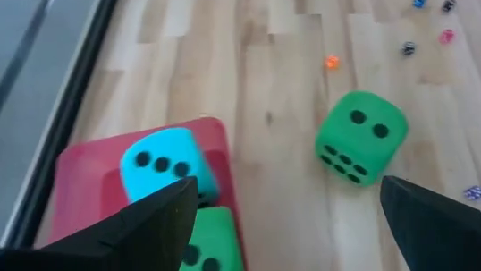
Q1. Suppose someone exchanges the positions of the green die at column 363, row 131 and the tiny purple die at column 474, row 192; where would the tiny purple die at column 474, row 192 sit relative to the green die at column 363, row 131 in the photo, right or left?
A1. left

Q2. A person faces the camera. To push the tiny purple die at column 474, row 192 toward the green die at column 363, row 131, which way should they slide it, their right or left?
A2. right

